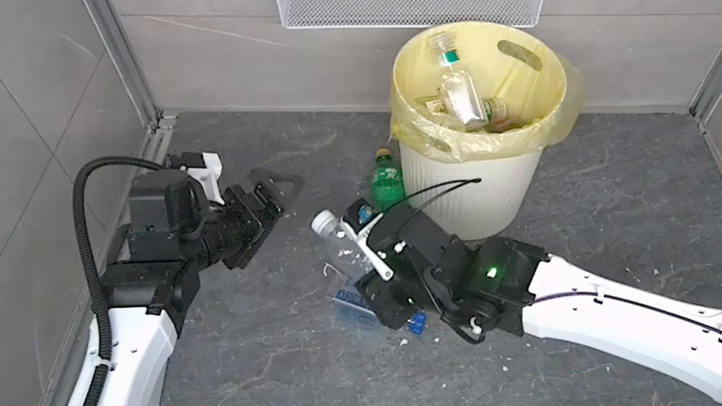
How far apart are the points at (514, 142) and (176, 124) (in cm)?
77.7
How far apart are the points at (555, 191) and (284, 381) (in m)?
0.591
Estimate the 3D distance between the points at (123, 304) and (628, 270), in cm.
79.7
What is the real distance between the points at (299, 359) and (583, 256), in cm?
51.0
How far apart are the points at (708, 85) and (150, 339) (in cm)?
115.5
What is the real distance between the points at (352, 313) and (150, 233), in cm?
39.7
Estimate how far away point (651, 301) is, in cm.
48.2
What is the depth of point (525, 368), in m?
0.884
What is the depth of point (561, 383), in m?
0.869
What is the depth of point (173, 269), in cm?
55.3
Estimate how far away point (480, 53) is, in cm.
96.7
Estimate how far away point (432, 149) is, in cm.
81.8
